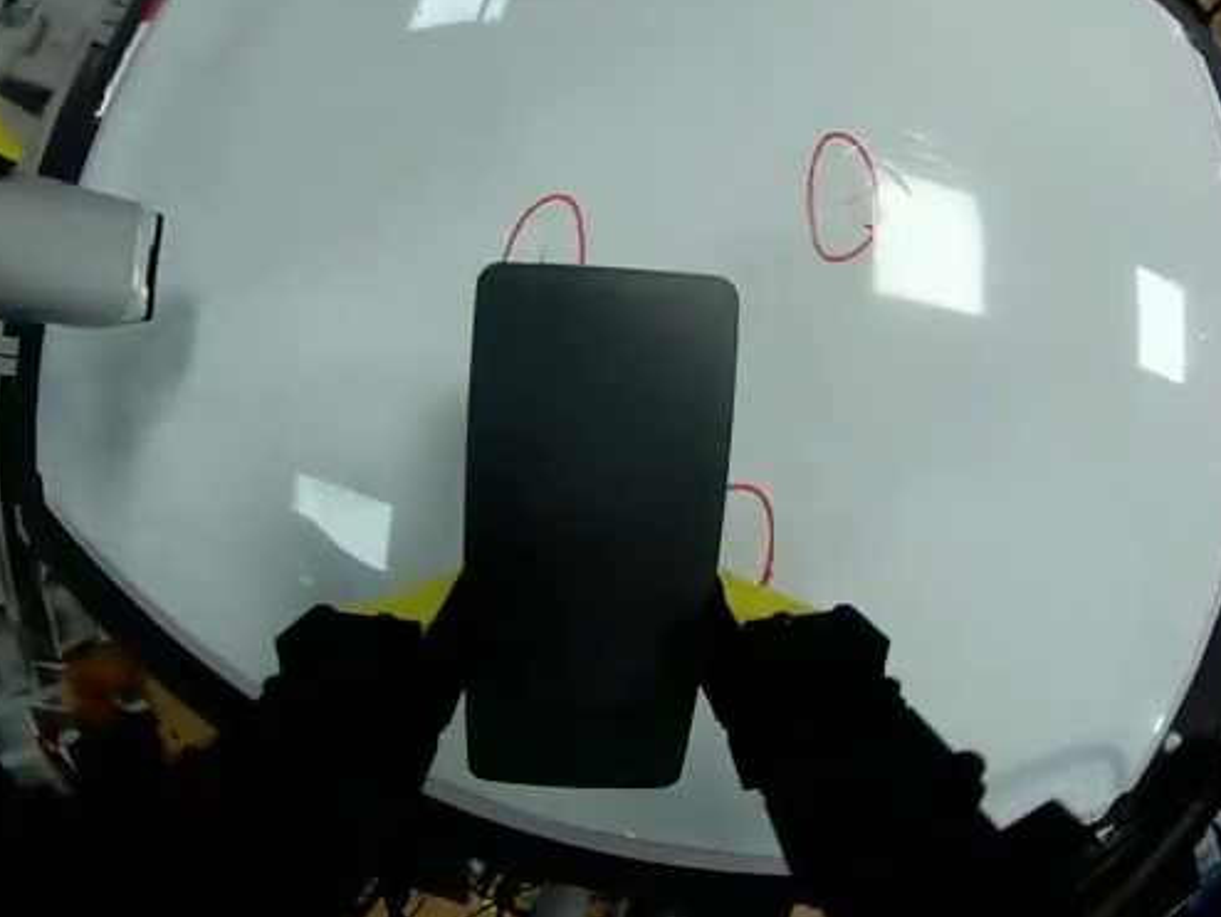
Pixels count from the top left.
1. How wide does the hand have to open to take the eraser, in m? Use a full sentence.
Edge to edge, the eraser spans 0.046 m.
